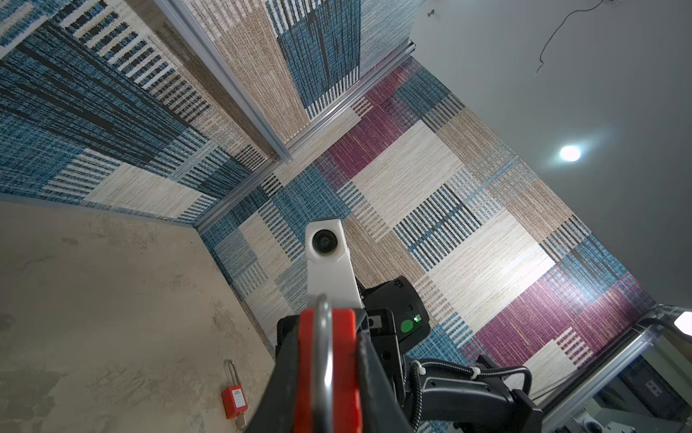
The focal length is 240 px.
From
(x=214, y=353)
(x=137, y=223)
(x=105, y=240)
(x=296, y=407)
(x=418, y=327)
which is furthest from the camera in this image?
(x=137, y=223)

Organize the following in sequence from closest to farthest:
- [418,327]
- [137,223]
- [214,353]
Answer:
[418,327], [214,353], [137,223]

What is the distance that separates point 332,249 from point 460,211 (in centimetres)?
66.4

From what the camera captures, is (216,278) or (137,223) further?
(216,278)

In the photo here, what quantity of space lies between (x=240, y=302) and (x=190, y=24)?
0.71 m

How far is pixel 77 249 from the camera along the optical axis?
16.35 inches

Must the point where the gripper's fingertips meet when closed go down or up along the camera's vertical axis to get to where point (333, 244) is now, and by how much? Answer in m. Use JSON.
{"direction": "up", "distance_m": 0.022}

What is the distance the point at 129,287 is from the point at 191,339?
0.495ft

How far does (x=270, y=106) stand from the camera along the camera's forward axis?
0.65 m

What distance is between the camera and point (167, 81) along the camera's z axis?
1.448ft

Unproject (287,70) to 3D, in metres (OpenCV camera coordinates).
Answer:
(-0.110, -0.315, 0.589)

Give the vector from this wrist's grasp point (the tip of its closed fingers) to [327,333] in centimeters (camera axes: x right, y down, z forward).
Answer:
(-0.1, -1.3, -1.5)

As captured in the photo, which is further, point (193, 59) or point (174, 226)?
point (174, 226)

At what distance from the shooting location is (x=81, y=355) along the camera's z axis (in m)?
0.33

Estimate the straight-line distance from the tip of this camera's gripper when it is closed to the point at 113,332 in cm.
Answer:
46.5

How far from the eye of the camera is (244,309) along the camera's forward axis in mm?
800

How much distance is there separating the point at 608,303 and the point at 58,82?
1.27 metres

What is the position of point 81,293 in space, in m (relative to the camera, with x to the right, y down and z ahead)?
(-0.390, 0.123, 0.377)

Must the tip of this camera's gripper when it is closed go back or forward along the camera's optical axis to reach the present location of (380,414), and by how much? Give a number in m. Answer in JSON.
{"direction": "back", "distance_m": 0.038}

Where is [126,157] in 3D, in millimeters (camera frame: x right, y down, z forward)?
(-422, -99, 498)

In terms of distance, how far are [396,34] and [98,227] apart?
2.973 ft

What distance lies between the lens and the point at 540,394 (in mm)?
659

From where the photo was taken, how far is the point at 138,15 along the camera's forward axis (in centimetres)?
34.7

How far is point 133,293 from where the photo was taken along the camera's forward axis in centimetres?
45.4

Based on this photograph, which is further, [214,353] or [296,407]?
[214,353]

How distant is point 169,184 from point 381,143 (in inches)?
24.96

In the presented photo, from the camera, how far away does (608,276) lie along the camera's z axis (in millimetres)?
677
